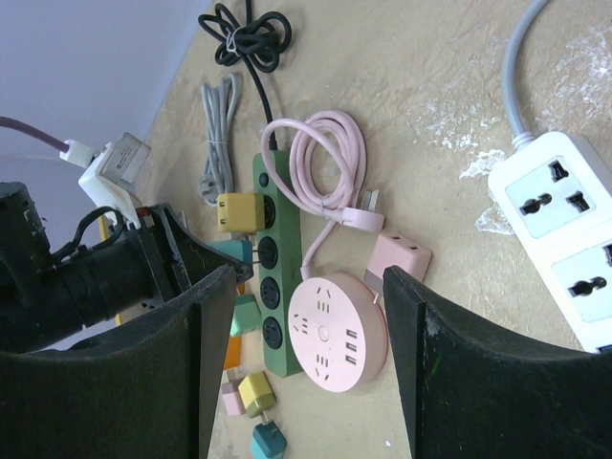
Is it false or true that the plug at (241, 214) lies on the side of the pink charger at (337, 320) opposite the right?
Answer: True.
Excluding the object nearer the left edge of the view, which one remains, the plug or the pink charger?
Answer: The pink charger.
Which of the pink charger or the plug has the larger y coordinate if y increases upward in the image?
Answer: The plug.
